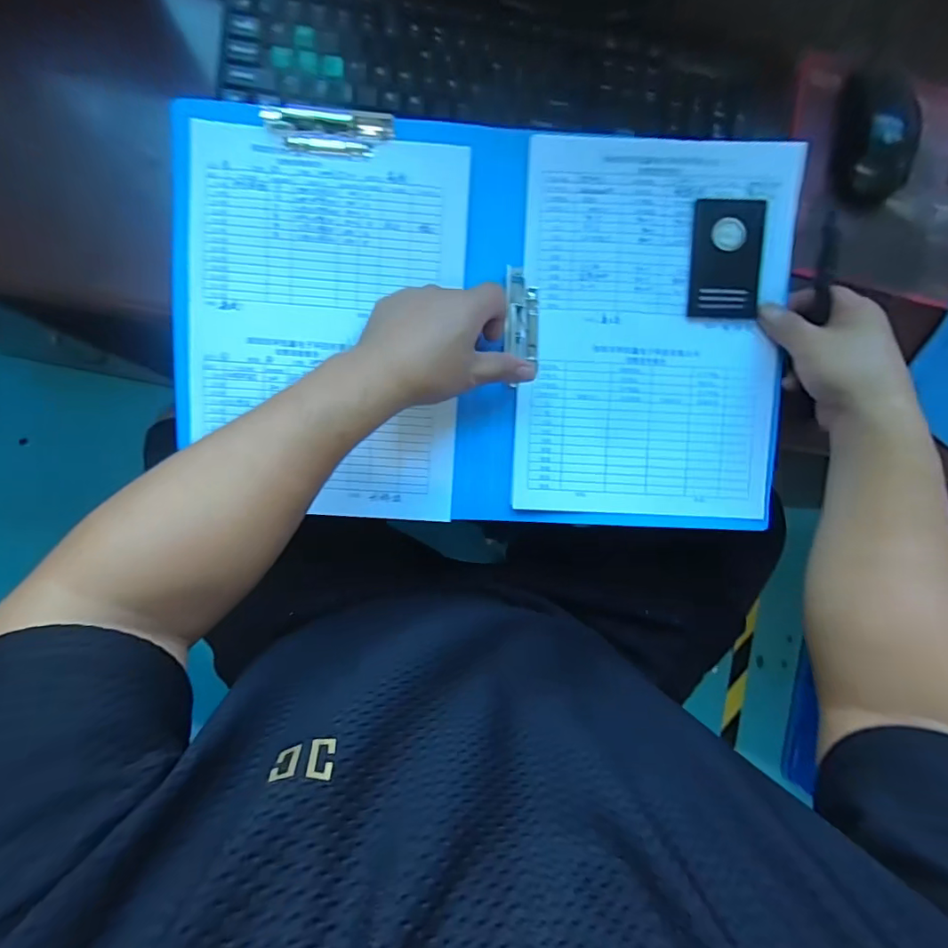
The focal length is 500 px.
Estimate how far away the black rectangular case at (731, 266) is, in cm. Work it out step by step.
Endpoints: (731, 199), (722, 319)
Actual size ≈ 9.7 cm
Apparent size = √((731 - 722)² + (319 - 199)²) = 120 px
Depth = focal length × actual size / apparent size = 500 × 9.7 / 120 = 40.4 cm
